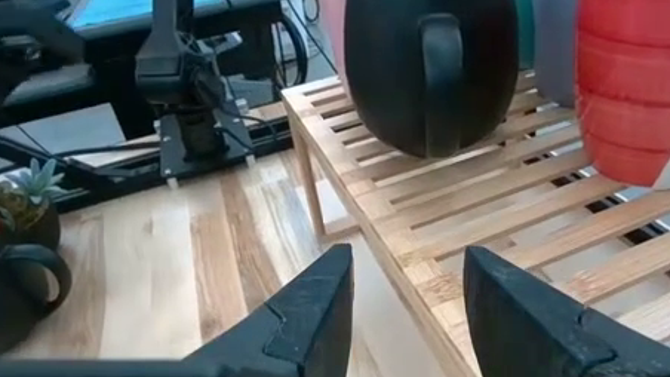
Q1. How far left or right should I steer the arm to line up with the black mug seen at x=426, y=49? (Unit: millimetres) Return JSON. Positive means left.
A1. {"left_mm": -20}

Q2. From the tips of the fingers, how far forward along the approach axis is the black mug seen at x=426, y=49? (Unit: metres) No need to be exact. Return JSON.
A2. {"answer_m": 0.15}

